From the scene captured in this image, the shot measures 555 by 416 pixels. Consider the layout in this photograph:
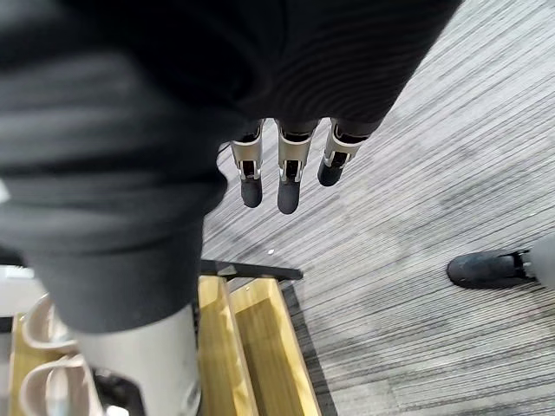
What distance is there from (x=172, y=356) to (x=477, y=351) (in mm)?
606

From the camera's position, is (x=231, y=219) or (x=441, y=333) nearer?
(x=441, y=333)

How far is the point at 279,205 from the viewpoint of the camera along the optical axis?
0.188 metres

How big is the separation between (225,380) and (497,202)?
1.943ft

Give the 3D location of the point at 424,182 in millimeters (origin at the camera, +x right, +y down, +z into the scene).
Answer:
(341, -82, 573)

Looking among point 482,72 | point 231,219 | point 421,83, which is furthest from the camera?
point 231,219

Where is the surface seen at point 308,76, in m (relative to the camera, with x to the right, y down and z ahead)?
(0.009, -0.033, 0.061)

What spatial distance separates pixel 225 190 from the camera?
0.209 feet

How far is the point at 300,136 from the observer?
12.5cm

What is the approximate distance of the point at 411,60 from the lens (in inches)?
2.37

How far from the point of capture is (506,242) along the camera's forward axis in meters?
0.473

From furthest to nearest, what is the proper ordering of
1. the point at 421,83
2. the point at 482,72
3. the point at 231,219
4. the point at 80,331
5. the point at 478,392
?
the point at 231,219, the point at 421,83, the point at 482,72, the point at 478,392, the point at 80,331

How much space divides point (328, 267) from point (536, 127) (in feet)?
1.629

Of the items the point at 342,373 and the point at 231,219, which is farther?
the point at 231,219

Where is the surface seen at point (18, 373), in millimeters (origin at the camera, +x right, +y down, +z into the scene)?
(-384, 237, 394)

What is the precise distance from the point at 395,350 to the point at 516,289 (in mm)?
247

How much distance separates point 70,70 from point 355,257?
2.154ft

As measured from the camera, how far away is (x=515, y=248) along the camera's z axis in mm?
463

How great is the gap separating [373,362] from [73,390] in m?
0.544

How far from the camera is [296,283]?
0.729 metres

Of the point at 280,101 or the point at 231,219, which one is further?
the point at 231,219

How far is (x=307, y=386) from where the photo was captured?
55.2 cm

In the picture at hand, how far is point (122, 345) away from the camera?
5.5 centimetres
